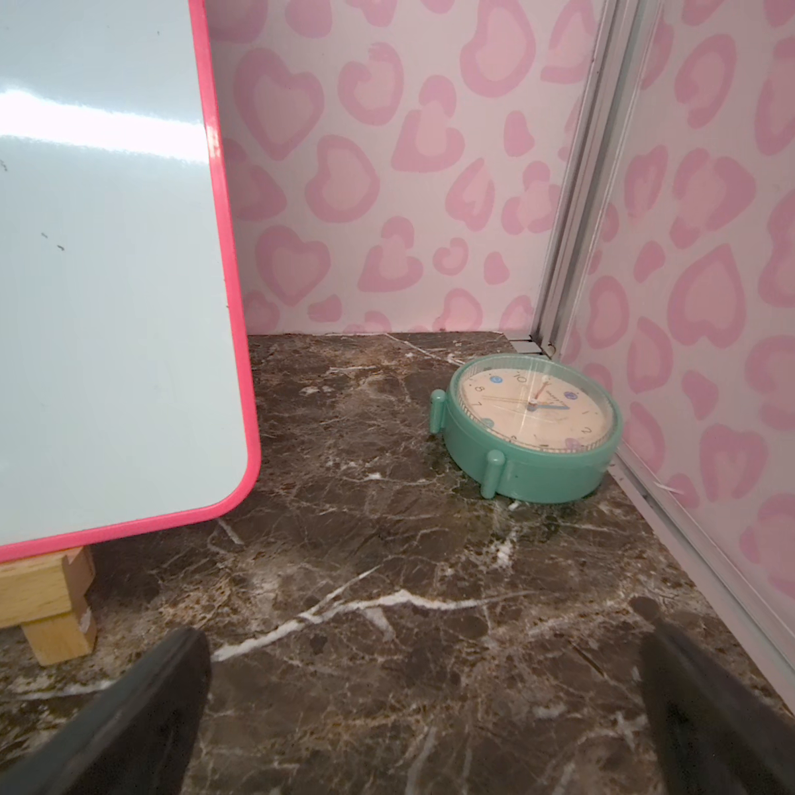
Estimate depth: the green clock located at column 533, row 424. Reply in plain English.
The camera sees the green clock located at column 533, row 424 at a depth of 30.2 cm.

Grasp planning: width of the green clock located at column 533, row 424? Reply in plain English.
The breadth of the green clock located at column 533, row 424 is about 13.0 cm.

